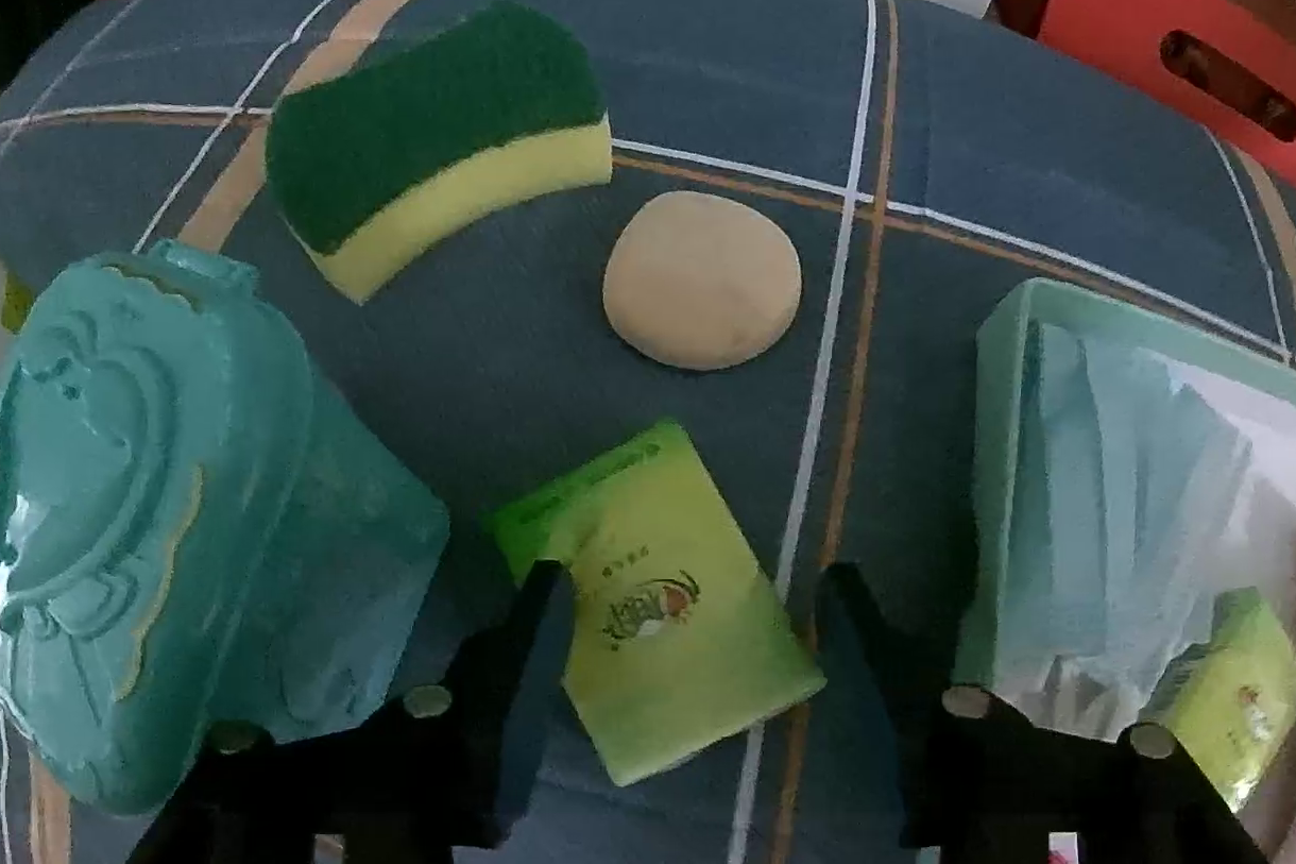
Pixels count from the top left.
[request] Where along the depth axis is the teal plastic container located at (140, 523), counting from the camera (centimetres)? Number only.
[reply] 6.0
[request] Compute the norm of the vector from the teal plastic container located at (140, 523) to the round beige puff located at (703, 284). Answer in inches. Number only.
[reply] 5.2
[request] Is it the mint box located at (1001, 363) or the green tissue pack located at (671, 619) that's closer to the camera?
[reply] green tissue pack
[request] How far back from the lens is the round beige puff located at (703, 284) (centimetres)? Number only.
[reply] 16.2
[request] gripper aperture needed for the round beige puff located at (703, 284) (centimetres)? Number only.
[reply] 5.0
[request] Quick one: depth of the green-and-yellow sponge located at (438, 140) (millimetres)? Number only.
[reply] 155
